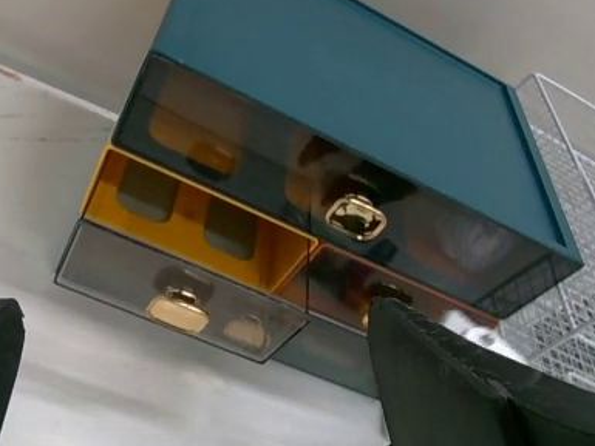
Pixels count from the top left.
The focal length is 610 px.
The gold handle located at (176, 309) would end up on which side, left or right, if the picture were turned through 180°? right
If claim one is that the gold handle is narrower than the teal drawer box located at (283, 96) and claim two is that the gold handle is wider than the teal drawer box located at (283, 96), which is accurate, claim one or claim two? claim one
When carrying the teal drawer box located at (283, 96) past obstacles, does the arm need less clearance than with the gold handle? no
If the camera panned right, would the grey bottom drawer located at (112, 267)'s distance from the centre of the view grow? yes
